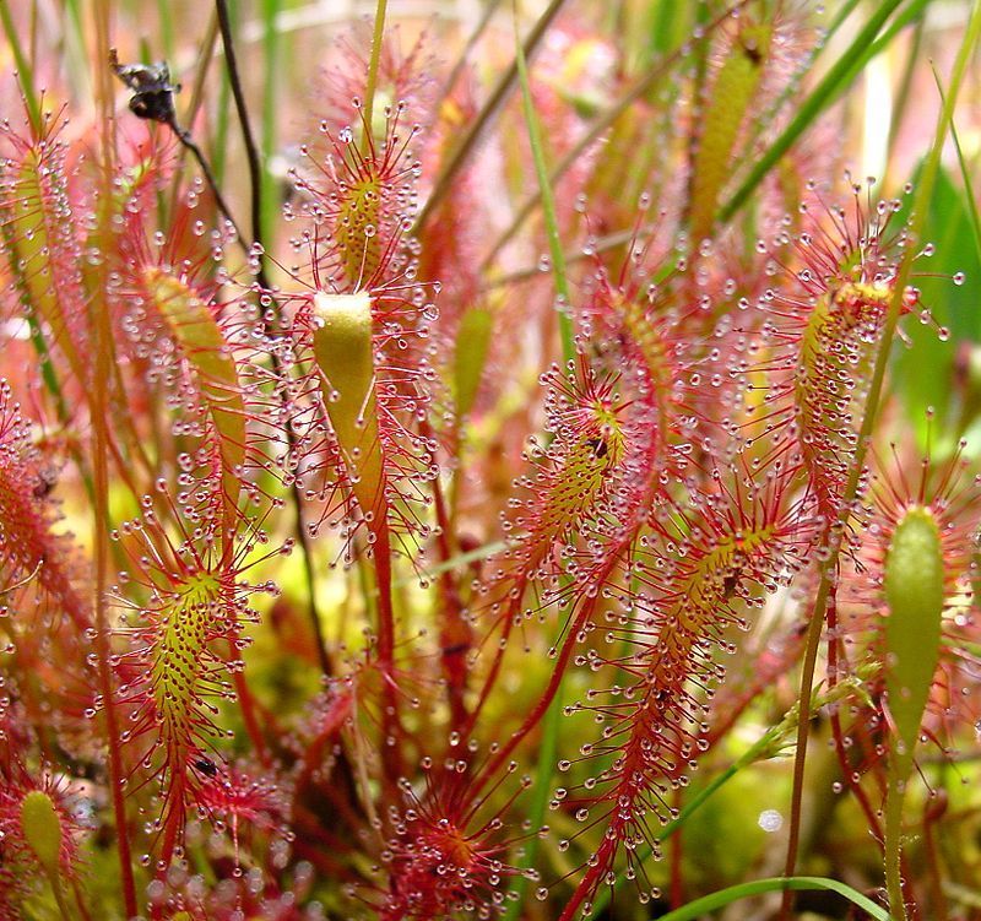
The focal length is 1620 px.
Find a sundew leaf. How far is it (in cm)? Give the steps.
Pixel: (911, 622)
Opposite edges: (906, 771), (919, 509)
Size in the image = √((919 − 906)² + (771 − 509)²) = 262 px
Physical size ≈ 2.1 cm
Depth = focal length × physical size ÷ size in the image = 1620 × 2.1 ÷ 262 = 13.0 cm
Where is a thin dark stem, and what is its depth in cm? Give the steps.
Pixel: (207, 178)
Opposite edges: (173, 118), (249, 250)
Size in the image = √((249 − 173)² + (250 − 118)²) = 152 px
Physical size ≈ 1.5 cm
Depth = focal length × physical size ÷ size in the image = 1620 × 1.5 ÷ 152 = 16.0 cm
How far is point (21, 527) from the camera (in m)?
0.151
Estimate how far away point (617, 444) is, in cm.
14.2
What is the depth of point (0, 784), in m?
0.146
